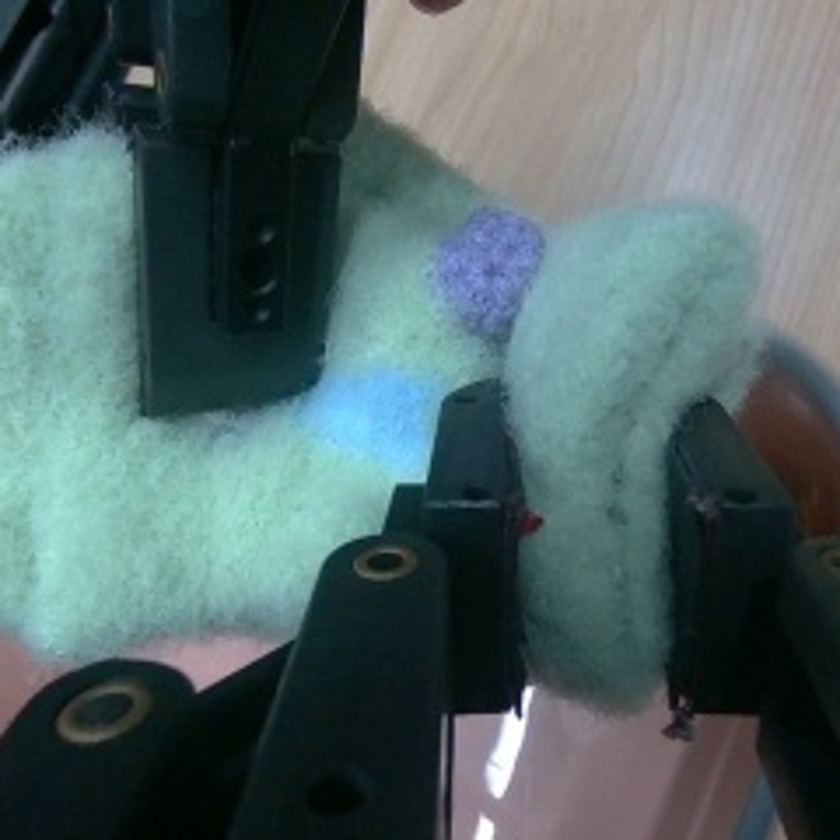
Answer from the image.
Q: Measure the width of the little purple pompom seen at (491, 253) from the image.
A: Close to 0.5 inches.
